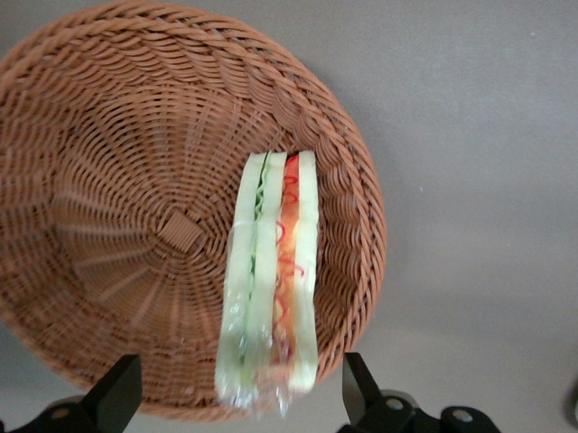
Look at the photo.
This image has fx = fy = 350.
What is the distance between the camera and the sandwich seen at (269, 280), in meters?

Around 0.192 meters

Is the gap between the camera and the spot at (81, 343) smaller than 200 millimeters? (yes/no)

No

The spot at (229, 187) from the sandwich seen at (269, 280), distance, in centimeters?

Around 9.5 centimeters

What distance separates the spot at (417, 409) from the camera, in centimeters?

Around 10.5 centimeters

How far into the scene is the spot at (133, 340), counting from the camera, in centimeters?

Around 29.6 centimeters

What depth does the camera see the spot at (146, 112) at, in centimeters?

Around 24.8 centimeters

